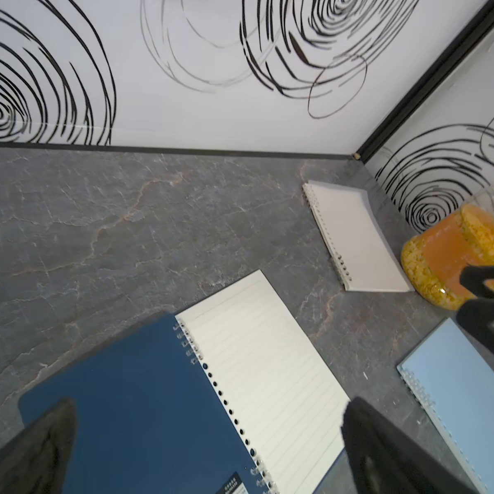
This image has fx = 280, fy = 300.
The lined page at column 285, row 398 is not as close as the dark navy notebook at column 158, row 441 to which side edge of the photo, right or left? left
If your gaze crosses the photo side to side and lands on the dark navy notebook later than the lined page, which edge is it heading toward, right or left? left
